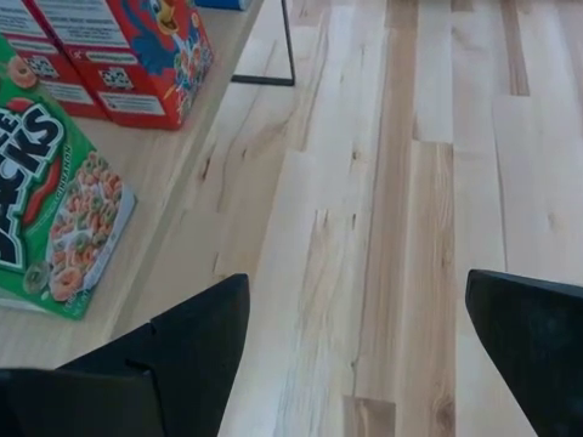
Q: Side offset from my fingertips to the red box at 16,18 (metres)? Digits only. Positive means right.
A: -0.157
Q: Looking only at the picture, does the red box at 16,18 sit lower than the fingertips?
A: no
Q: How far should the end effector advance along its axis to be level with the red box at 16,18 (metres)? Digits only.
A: 0.113
